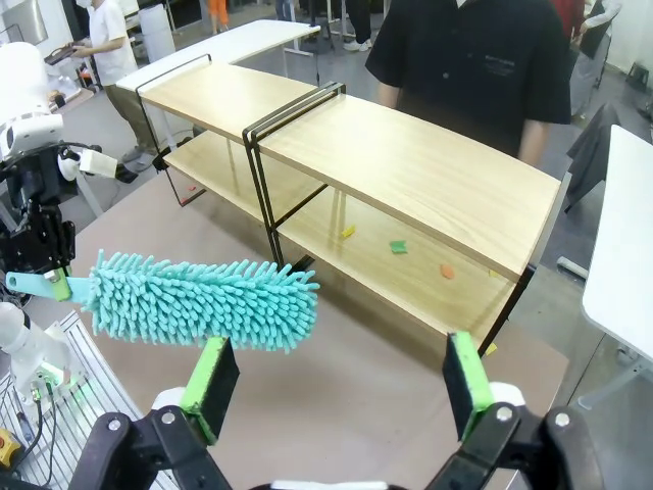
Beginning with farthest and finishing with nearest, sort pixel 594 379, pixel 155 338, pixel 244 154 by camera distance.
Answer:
1. pixel 594 379
2. pixel 244 154
3. pixel 155 338

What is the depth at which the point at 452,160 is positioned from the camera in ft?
1.517

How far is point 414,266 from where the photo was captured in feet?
1.890

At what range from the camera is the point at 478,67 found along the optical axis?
0.661m

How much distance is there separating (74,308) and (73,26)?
5.606 meters

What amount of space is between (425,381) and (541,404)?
0.223 metres

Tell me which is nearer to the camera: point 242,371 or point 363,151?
point 363,151

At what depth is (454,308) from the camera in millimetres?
521

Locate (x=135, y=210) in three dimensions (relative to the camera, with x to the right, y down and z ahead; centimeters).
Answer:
(-55.0, -11.8, 95.8)

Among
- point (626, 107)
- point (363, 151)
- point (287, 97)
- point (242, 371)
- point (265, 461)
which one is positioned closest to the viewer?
point (363, 151)

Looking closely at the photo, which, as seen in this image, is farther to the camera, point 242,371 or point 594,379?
point 594,379

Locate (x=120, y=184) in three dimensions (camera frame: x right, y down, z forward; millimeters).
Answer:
(-1583, -521, 2500)

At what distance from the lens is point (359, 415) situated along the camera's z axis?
57.7cm

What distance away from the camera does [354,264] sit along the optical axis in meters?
0.585

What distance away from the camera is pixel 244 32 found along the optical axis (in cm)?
209.6

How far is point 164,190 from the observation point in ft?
3.295

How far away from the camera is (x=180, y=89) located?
67.8 cm

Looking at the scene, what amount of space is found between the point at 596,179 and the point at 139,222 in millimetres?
2036

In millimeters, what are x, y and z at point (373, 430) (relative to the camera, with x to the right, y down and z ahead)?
(78, 295, 560)

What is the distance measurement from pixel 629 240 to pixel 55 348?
155.1 cm

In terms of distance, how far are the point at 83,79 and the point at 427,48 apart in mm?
5087

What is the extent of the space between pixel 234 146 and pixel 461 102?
1.750 ft

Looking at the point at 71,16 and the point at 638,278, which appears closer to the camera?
the point at 638,278
